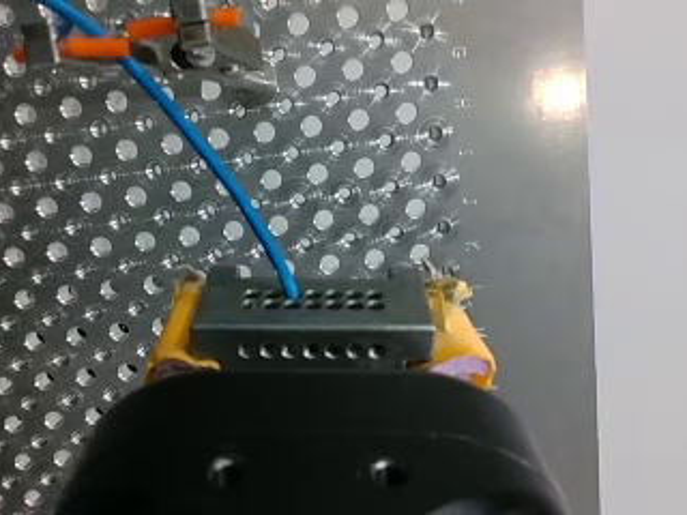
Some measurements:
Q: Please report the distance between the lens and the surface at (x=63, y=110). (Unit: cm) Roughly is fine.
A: 28 centimetres
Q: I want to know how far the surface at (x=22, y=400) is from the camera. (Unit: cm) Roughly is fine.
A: 32 centimetres
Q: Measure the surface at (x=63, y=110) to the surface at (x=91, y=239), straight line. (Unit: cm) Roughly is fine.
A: 6 centimetres
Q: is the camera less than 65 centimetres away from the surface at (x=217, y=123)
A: Yes
